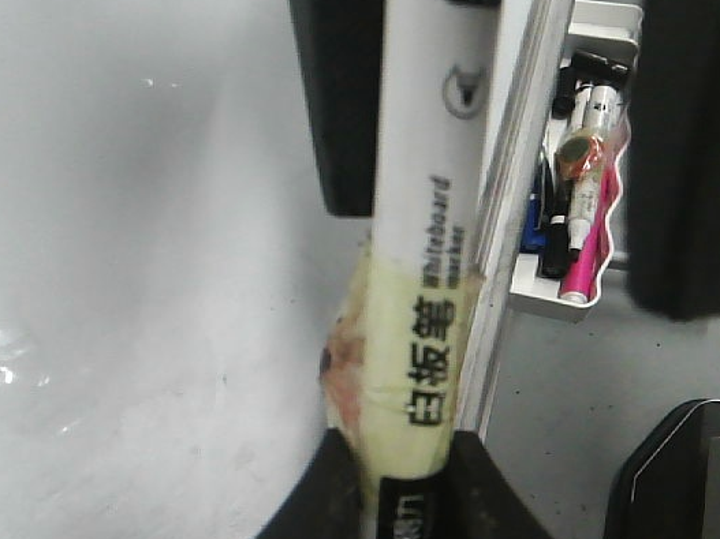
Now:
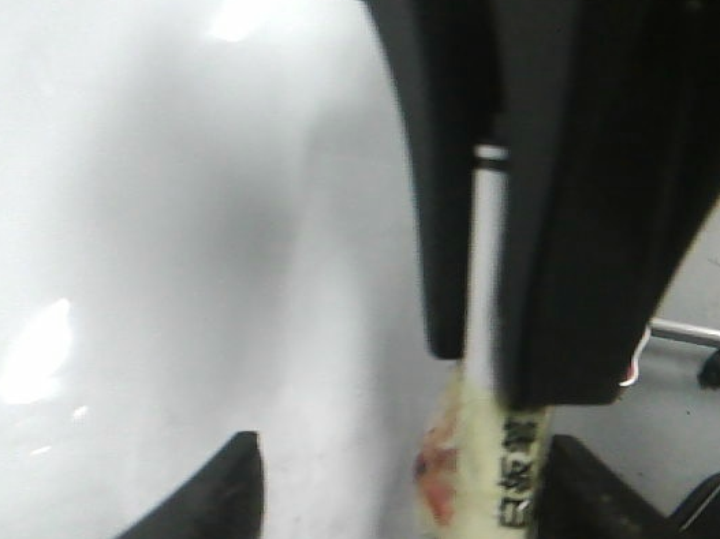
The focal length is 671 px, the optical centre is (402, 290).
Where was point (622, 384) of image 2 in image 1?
moved
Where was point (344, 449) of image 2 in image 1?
[254, 369]
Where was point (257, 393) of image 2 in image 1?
[138, 303]
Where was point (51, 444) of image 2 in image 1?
out of view
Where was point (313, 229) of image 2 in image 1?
[207, 110]
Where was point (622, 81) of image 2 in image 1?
out of view
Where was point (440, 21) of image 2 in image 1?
out of view
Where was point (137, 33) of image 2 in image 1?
out of view
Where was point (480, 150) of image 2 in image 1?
out of view
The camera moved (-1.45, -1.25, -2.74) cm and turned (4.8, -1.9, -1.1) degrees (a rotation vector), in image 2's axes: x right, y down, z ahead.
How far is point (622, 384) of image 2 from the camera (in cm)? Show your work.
In image 1: it moved, so can't triangulate
Estimated depth ≈ 11.6 cm
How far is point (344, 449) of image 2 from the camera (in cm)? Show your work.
In image 1: (254, 369)
Lens distortion: small
Corrected for the turn = (254, 369) rotated by (-4.8, 1.9, 1.1) degrees = (273, 423)
Parallax in x = 273 - 344 = -71 px
Pixels from centre = 273 - 402 = -129 px
Depth = (focal length * move right - pixels from centre * move ahead) / parallax = (671 * (-1.45) - (-129) * (-2.74)) / (-71) = (-972.95 - 353.46) / (-71) = -1326.41 / (-71) = 18.7 cm
